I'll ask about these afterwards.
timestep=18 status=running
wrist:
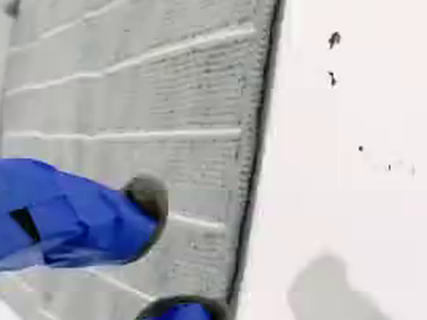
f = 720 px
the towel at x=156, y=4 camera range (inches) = 10.0
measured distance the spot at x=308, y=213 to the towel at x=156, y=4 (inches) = 4.9
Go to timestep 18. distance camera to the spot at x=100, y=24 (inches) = 12.2
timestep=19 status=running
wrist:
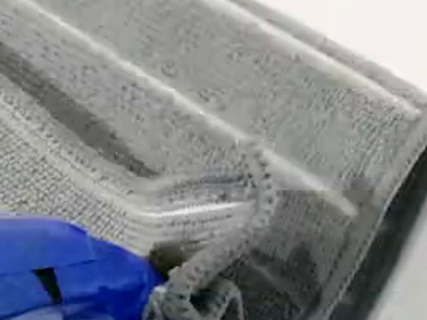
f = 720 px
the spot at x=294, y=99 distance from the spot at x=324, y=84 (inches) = 0.3
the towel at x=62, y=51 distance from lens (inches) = 7.2
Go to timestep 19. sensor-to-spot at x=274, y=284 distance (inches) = 6.4
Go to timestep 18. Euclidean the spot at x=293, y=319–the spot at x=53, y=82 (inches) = 9.8
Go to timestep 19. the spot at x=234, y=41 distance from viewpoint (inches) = 6.8
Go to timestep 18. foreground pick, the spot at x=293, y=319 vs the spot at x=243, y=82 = spot at x=293, y=319
